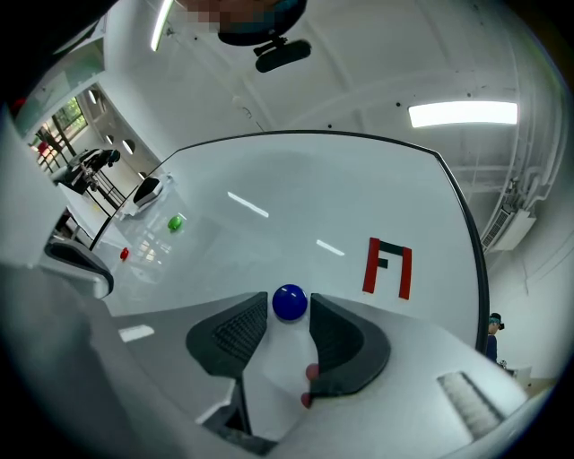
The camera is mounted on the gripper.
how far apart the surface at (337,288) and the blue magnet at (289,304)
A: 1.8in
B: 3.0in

A

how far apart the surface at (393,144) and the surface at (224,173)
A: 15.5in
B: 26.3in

A

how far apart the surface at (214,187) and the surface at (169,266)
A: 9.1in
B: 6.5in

B

